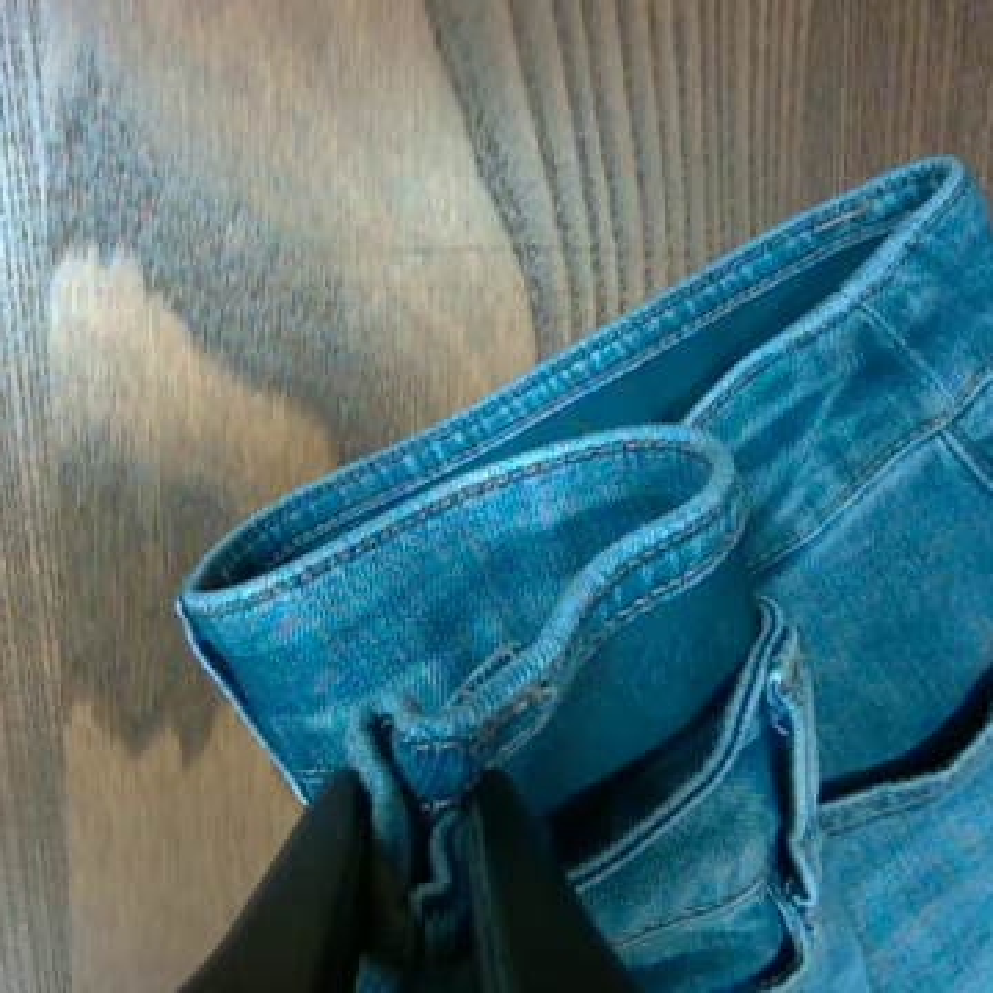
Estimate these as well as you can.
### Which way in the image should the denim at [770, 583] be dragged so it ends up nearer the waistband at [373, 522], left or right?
left

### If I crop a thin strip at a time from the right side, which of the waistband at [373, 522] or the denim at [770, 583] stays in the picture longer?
the waistband

